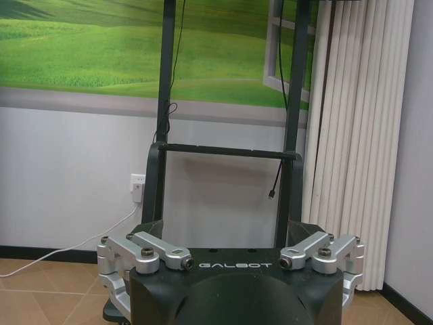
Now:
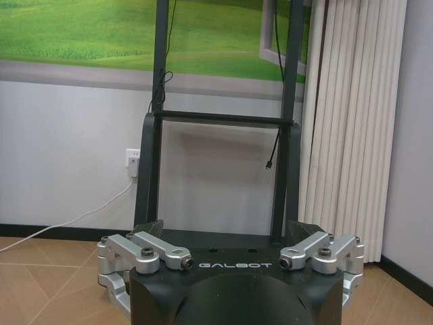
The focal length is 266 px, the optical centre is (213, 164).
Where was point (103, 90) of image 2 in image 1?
[109, 117]
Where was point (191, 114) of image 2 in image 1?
[195, 149]
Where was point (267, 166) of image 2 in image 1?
[270, 195]
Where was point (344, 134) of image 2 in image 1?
[346, 164]
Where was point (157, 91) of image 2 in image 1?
[162, 122]
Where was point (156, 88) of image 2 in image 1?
[161, 119]
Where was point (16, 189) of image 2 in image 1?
[23, 212]
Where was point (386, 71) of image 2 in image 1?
[389, 102]
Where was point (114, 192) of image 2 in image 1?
[118, 216]
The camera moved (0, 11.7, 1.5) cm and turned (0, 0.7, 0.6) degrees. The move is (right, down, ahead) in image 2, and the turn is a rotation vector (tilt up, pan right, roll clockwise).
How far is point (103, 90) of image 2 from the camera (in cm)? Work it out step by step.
Match in image 1: (109, 117)
Lens distortion: small
Without the rotation = (109, 117) rotated by (0, -0.7, -0.6) degrees = (105, 118)
Parallax in y = 118 − 90 = 28 px
Pixels from centre = 118 − 164 = -46 px
Depth = (focal length × move down − pixels from centre × move ahead) / parallax = (266 × 11.7 − (-46) × 1.5) / 28 = (3112.2 − (-69)) / 28 = 3181.2 / 28 = 113.6 cm
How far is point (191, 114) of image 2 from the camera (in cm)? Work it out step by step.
Match in image 1: (195, 149)
Lens distortion: small
Without the rotation = (195, 149) rotated by (0, -0.7, -0.6) degrees = (192, 149)
Parallax in y = 149 − 114 = 35 px
Pixels from centre = 149 − 164 = -15 px
Depth = (focal length × move down − pixels from centre × move ahead) / parallax = (266 × 11.7 − (-15) × 1.5) / 35 = (3112.2 − (-22.5)) / 35 = 3134.7 / 35 = 89.6 cm
